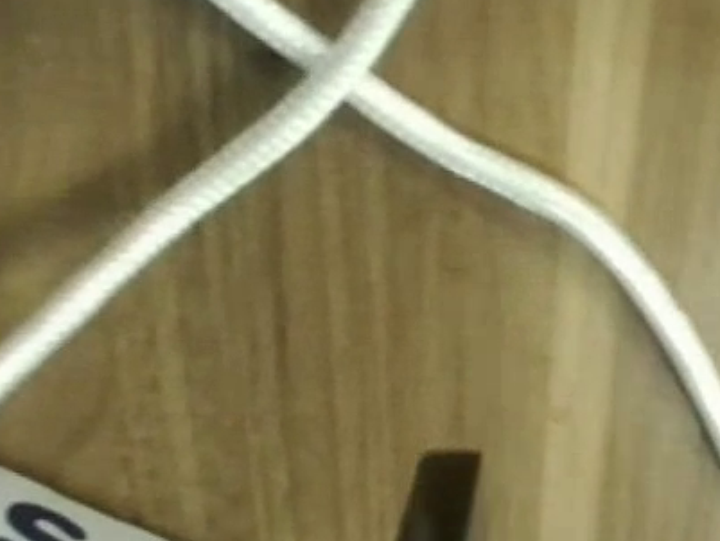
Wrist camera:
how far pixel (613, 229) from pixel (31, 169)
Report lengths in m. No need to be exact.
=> 0.10
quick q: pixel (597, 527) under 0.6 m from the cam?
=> yes
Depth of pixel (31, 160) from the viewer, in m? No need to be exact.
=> 0.23
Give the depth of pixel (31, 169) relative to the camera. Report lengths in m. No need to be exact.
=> 0.23
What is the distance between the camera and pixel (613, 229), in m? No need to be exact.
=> 0.22
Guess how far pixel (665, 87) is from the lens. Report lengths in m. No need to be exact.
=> 0.22
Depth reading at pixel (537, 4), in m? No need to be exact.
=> 0.21
